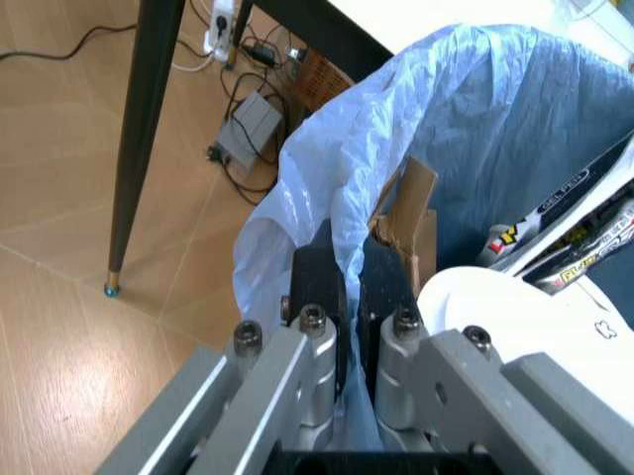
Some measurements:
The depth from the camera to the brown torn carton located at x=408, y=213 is 164 mm.
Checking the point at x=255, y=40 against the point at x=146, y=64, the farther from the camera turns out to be the point at x=255, y=40.
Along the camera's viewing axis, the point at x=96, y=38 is 997 mm out.
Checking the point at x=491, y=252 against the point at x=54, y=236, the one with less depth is the point at x=491, y=252.
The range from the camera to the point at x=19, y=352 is 663 mm.
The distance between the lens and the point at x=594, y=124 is 151 mm.
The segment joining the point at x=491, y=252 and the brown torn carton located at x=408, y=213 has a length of 48 mm.
